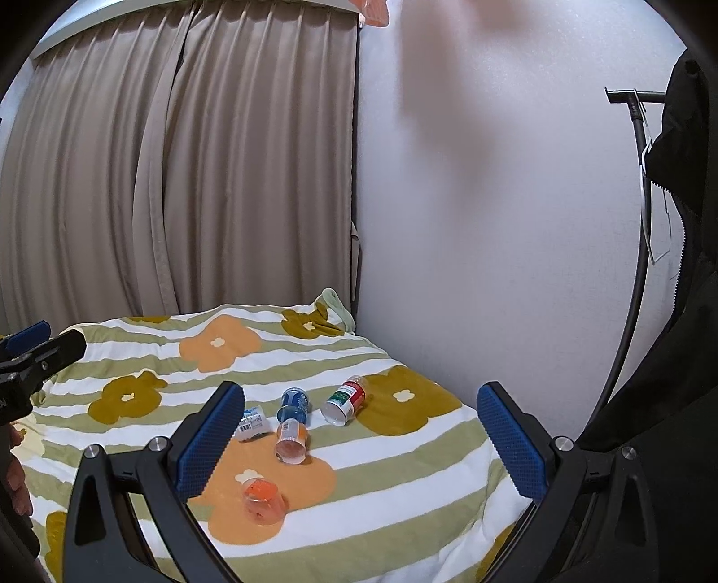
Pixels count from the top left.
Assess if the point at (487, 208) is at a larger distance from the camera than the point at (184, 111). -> no
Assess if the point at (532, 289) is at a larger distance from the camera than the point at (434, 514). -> yes
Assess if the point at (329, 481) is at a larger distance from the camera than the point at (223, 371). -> no
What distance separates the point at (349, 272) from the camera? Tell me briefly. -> About 44.6 in.
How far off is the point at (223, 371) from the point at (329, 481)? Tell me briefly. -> Close to 17.7 in.
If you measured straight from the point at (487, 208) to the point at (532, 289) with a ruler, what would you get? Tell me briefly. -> About 8.5 in apart.
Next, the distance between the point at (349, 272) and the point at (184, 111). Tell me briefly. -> I get 39.4 in.
